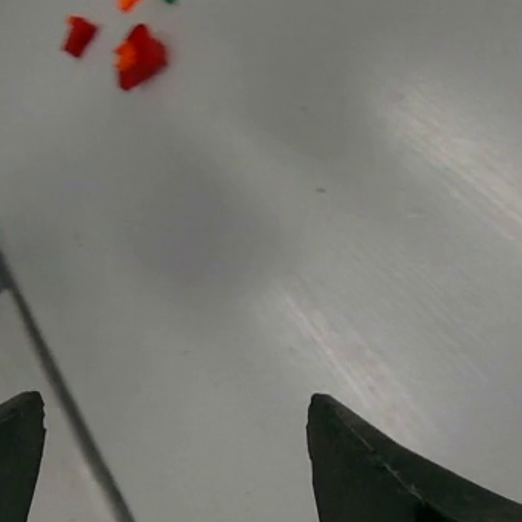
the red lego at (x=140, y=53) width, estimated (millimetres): 42
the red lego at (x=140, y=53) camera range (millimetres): 459
